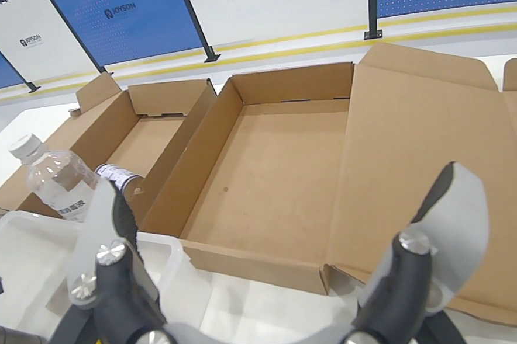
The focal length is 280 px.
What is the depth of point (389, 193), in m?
0.27
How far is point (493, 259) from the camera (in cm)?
24.0
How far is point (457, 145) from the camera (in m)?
0.32
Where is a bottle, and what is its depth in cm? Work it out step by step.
Pixel: (60, 176)
Edge pixels: (36, 194), (74, 153)
Apparent size = √((74 − 36)² + (194 − 153)²) = 56 px
Actual size ≈ 6.2 cm
Distance = focal length × actual size ÷ apparent size = 280 × 6.2 ÷ 56 = 31.0 cm
